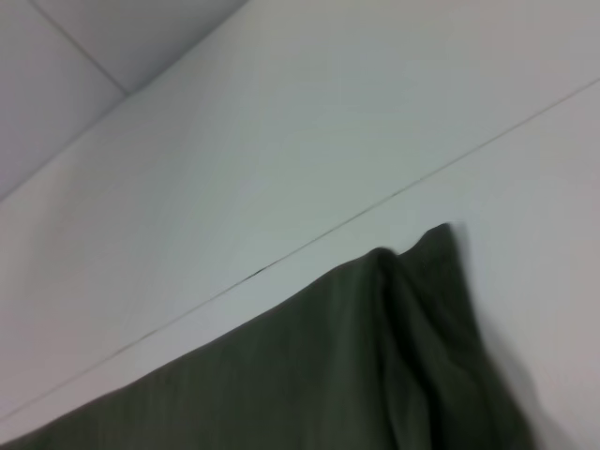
Prompt: Tell me how far into the scene the spot at (457, 346) sits, measured from the camera. In centimeters, please. Answer in JSON.
Response: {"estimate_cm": 25}

Prompt: If you measured straight from the spot at (480, 74) to the spot at (75, 93) with a ruler, what would you get (centimeters)? Answer in JSON.
Response: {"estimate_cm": 76}

Prompt: The spot at (115, 217): how much farther than the spot at (480, 74) (centimeters)? Answer in JSON.
Response: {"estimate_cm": 28}

Prompt: What's the depth to the spot at (418, 52) (centimeters)? Answer in JSON.
Response: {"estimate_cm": 45}

Prompt: Give me the depth of the spot at (231, 196). In centimeters, please. Answer in JSON.
Response: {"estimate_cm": 50}

Prompt: Please verify whether the lens is less than 200cm from the spot at (75, 93). Answer in JSON.
Response: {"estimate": true}

